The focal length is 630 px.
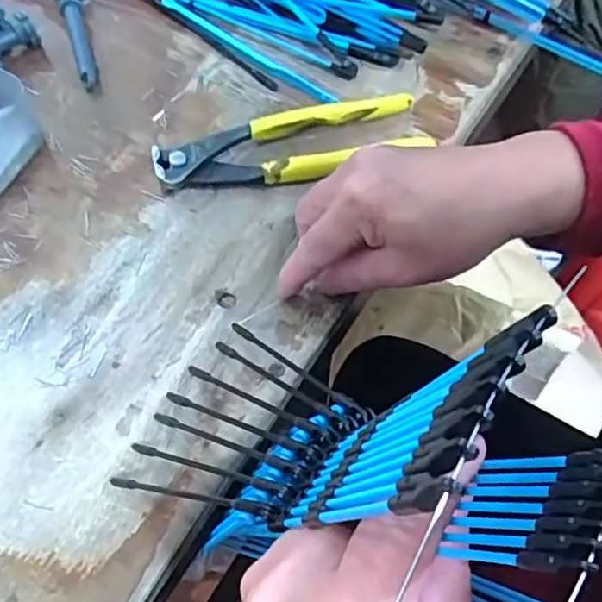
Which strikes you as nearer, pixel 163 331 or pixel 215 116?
pixel 163 331

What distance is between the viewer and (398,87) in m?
0.44

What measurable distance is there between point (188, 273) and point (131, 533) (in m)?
0.15

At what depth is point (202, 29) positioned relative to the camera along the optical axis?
45.2 centimetres

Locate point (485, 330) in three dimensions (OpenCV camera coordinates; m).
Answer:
(0.197, 0.034, 0.680)

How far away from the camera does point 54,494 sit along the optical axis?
292mm

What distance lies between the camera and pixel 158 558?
279 mm

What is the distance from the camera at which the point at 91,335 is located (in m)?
0.34

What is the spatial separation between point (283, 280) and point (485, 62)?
23.0 centimetres

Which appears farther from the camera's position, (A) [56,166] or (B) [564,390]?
(B) [564,390]

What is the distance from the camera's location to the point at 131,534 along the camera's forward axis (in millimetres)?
282

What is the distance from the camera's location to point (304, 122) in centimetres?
40.6

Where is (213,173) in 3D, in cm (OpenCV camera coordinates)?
(-5.2, -7.3, 38.4)

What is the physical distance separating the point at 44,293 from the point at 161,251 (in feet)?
0.22

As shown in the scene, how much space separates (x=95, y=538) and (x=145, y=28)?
344mm

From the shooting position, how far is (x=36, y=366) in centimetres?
32.6

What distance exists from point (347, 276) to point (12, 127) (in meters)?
0.22

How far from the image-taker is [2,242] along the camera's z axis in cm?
36.3

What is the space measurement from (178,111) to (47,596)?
0.963 ft

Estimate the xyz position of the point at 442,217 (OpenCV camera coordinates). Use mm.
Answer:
(61, -35, 284)

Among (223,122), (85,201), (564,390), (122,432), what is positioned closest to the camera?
(122,432)

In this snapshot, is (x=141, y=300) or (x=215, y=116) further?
(x=215, y=116)

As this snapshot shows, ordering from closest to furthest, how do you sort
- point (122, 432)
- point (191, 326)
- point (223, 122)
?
point (122, 432) < point (191, 326) < point (223, 122)
